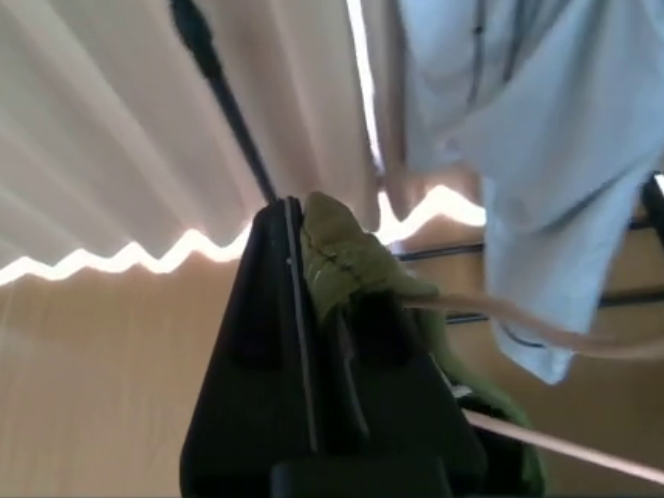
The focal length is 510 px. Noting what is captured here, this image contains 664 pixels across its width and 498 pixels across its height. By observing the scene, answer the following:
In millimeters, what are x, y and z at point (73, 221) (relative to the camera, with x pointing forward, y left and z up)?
(1188, 649, 68)

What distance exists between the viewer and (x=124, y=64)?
0.75 m

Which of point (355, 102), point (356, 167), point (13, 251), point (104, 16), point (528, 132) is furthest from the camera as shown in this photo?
point (13, 251)

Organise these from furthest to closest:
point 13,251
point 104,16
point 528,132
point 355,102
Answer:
point 13,251 > point 355,102 > point 104,16 > point 528,132

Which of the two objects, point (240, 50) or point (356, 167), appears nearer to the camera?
point (240, 50)

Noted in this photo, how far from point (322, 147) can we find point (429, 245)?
362mm

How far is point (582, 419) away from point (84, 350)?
117.7 centimetres

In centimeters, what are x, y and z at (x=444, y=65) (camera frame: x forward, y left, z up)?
(60.0, -12.8, 21.3)

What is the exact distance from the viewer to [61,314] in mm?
1359

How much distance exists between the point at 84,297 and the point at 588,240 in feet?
4.23

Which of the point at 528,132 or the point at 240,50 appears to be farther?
the point at 240,50

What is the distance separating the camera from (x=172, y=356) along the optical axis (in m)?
1.25

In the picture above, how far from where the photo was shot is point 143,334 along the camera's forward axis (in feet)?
4.24

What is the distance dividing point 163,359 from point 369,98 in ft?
2.71

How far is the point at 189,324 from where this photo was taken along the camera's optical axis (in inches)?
50.43

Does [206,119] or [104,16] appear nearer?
[104,16]

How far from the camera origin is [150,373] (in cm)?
124.0

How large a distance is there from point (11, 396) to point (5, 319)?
0.796 feet

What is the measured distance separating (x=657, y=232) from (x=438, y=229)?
17.02 inches

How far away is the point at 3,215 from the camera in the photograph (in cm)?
112.9

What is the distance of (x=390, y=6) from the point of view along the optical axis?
68.7 cm

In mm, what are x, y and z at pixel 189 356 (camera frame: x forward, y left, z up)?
(1243, 361, -272)

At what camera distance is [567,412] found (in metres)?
1.03
